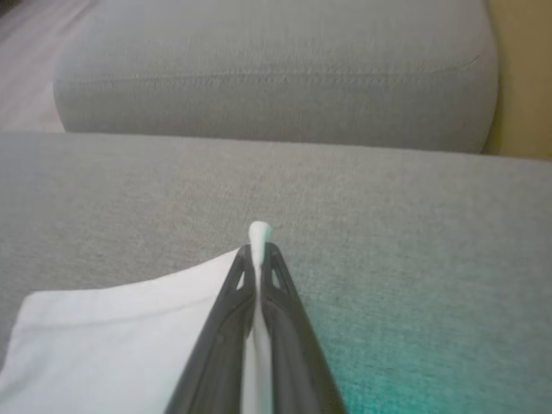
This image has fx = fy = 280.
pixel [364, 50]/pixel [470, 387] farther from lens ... Pixel [364, 50]
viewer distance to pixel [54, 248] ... 0.157 m
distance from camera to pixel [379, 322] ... 0.110 m
